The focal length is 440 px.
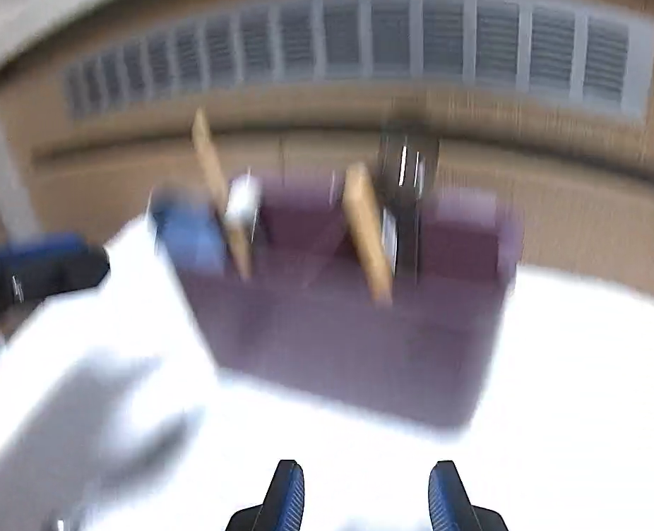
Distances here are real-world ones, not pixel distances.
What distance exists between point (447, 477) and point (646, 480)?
0.583ft

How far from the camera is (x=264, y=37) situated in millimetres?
324

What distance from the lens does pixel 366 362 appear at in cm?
20.7

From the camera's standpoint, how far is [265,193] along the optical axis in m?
0.270

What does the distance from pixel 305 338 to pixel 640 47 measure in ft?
0.951

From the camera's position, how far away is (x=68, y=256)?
0.467 ft

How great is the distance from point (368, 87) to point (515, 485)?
0.955 ft

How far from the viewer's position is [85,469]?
22.9 centimetres

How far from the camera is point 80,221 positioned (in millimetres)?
570

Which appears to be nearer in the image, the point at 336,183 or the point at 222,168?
the point at 336,183

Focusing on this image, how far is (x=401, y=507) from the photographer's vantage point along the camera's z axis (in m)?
0.191

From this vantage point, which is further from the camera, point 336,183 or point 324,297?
point 336,183

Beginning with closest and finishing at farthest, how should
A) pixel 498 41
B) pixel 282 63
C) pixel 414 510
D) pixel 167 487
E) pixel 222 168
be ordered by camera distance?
pixel 414 510, pixel 167 487, pixel 498 41, pixel 282 63, pixel 222 168

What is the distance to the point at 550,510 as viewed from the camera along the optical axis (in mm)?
174

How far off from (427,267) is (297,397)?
0.110 metres

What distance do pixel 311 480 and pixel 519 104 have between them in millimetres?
282

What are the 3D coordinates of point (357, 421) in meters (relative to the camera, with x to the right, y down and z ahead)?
(0.017, 0.090, 0.239)

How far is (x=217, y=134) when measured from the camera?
40.3cm

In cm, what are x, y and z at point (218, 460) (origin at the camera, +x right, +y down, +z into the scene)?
(-6.5, 10.9, 22.7)

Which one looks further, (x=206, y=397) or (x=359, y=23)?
(x=359, y=23)

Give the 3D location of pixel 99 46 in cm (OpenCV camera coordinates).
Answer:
(-24.7, -25.1, 38.5)

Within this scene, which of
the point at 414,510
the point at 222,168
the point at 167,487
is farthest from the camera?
the point at 222,168

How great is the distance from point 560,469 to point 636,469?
0.051 meters
